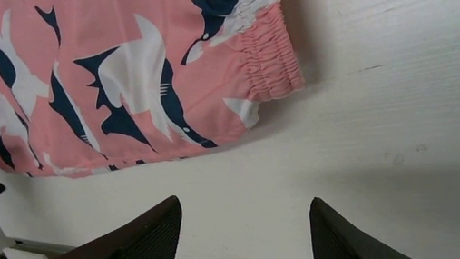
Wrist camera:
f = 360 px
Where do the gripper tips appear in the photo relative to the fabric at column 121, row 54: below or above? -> below
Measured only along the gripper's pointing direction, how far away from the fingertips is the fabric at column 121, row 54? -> 5.1 inches
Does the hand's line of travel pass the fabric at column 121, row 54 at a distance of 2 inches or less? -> no
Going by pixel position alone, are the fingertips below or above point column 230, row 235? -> above
